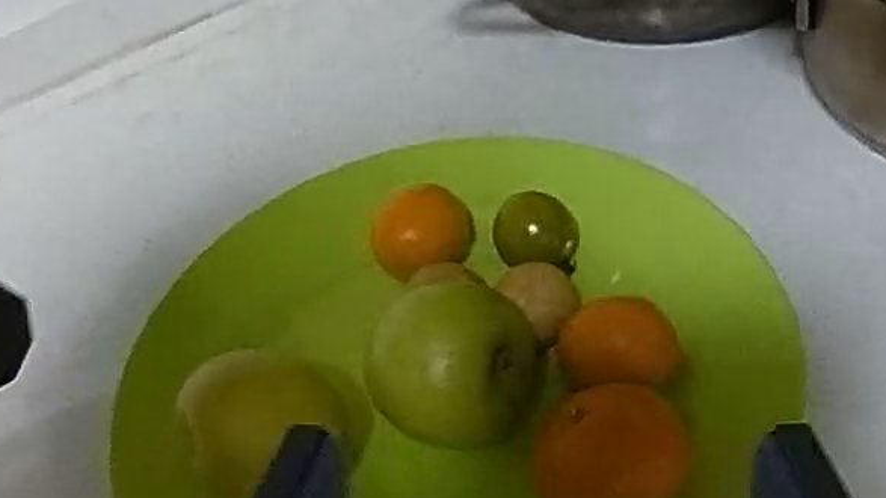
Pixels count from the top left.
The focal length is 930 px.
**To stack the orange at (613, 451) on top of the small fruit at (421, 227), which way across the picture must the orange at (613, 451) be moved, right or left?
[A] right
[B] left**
[B]

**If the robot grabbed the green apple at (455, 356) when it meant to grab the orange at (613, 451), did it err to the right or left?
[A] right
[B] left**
[B]

